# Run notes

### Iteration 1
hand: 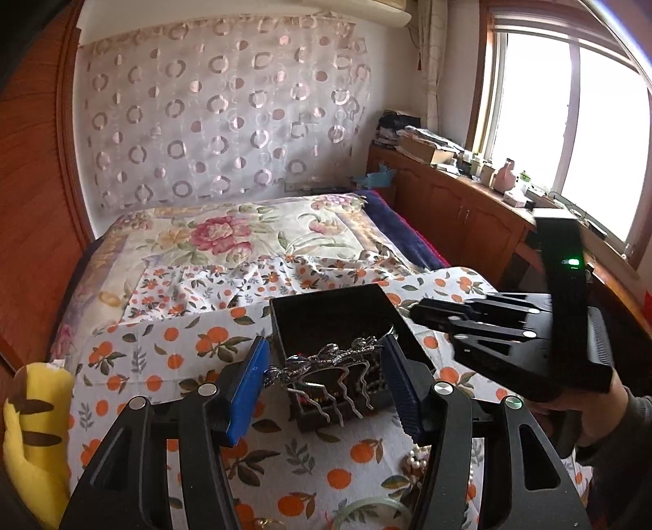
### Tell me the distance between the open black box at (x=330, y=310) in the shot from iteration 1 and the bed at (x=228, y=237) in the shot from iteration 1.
About 806 mm.

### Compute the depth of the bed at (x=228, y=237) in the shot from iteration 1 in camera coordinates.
About 953 mm.


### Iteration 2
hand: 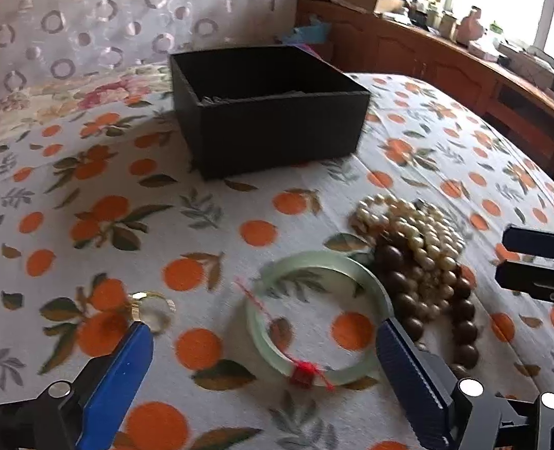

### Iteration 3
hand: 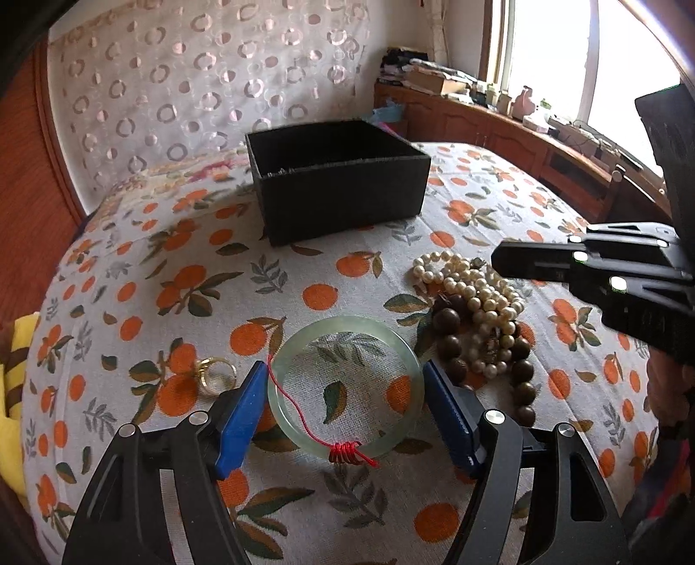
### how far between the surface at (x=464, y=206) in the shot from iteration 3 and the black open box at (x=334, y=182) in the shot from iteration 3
About 145 mm.

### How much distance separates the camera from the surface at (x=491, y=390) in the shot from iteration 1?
About 238 mm.

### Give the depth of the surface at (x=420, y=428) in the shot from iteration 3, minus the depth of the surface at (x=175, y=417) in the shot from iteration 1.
50 mm.

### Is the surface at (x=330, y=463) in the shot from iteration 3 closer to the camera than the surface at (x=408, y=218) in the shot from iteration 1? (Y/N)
Y.

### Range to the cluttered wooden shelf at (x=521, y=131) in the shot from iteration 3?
About 909 mm.

